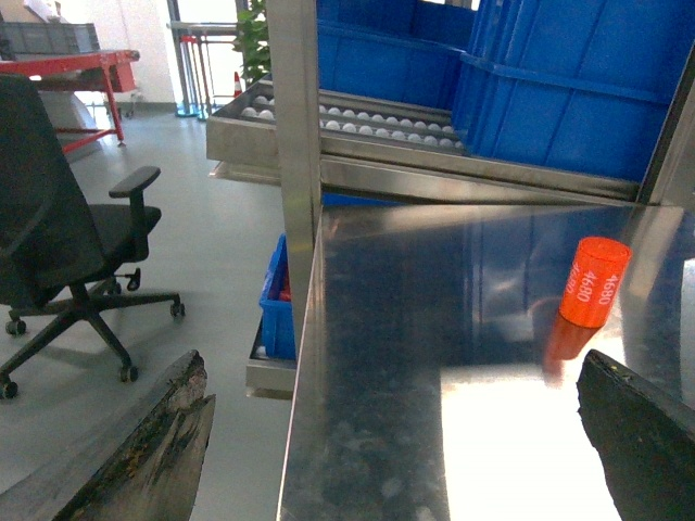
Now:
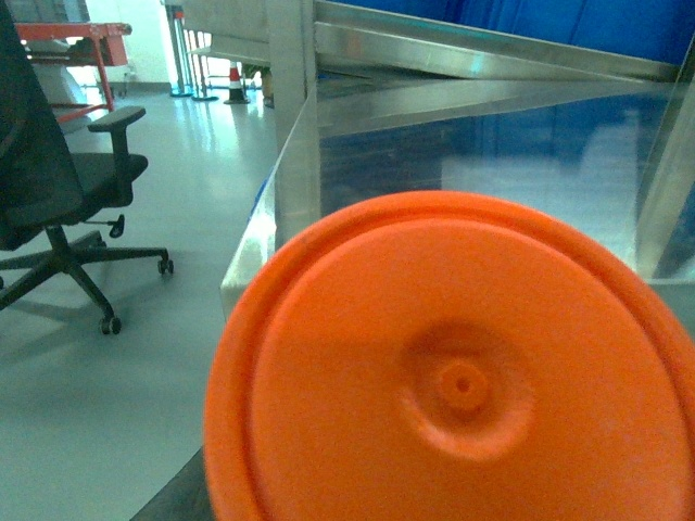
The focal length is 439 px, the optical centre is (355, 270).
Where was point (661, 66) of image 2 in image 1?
[624, 184]
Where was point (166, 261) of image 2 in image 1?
[178, 304]
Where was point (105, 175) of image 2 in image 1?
[124, 233]
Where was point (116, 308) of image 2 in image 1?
[132, 355]
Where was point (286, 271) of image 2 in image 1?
moved
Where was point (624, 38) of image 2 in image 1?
[592, 159]
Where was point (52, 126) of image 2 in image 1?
[76, 194]
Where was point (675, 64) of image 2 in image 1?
[636, 181]
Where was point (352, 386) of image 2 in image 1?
out of view
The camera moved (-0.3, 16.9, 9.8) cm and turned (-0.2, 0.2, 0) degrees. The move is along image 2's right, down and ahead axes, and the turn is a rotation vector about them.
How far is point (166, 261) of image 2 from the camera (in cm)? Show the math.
In image 1: (178, 304)
Lens distortion: small
Without the rotation = (178, 304) rotated by (0.2, -0.2, 0) degrees = (176, 303)
Disparity in y = 303 - 261 = 42 px
Pixels from centre = 303 - 270 = 33 px
Depth = (focal length · move down - pixels from centre · move ahead) / disparity = (439 · 16.9 - 33 · 9.8) / 42 = (7419.1 - 323.4) / 42 = 7095.7 / 42 = 168.9 cm
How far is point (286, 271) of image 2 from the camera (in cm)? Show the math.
In image 1: it moved, so can't triangulate
Depth ≈ 7.4 cm
